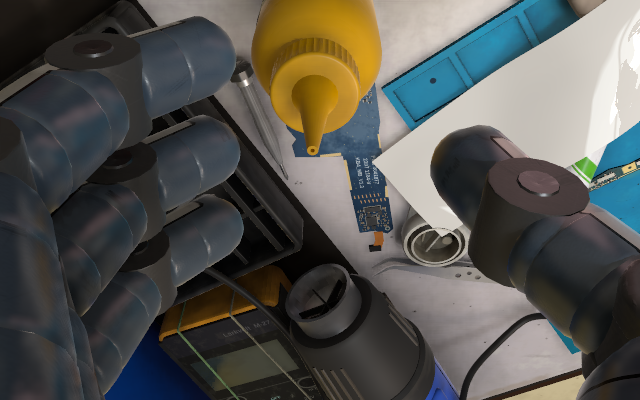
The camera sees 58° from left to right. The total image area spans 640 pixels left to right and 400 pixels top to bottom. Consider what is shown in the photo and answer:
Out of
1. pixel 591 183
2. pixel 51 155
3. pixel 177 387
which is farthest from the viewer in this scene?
pixel 177 387

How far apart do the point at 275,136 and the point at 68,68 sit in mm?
197

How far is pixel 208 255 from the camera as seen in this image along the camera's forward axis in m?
0.138

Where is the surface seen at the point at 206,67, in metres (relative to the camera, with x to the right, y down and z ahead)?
(-0.022, -0.026, 0.111)

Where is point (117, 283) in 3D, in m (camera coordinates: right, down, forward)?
(-0.042, 0.017, 0.119)

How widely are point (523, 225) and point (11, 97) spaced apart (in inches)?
3.48

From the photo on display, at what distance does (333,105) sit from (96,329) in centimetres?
9.1

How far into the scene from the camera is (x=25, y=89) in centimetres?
8.6

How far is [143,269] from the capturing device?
0.123m

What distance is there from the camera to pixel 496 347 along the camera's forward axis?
36.2cm

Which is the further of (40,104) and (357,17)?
(357,17)

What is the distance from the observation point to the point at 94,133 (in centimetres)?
9.0

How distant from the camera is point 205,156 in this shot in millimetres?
123

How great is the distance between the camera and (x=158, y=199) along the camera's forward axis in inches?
4.64

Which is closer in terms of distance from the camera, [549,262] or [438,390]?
[549,262]

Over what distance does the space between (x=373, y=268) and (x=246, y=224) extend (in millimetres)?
84

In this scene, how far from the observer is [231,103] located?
0.932 feet

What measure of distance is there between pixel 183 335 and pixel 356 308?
117 mm

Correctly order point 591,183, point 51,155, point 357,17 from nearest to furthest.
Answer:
point 51,155, point 357,17, point 591,183

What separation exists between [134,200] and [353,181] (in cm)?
20.9

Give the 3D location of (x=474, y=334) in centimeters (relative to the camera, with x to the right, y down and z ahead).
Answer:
(10.5, 9.1, 38.8)

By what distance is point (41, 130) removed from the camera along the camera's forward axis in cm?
8.1
